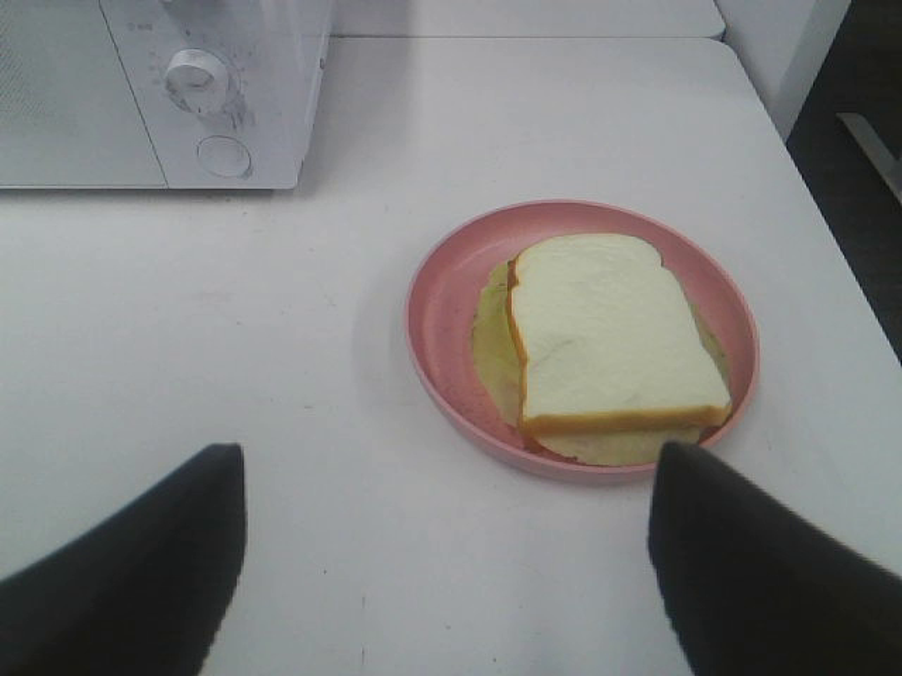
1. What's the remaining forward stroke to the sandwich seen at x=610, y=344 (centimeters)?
It's 24.9 cm.
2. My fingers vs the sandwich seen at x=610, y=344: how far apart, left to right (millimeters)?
Around 92 mm to the right.
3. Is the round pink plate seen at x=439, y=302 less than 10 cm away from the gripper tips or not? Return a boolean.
False
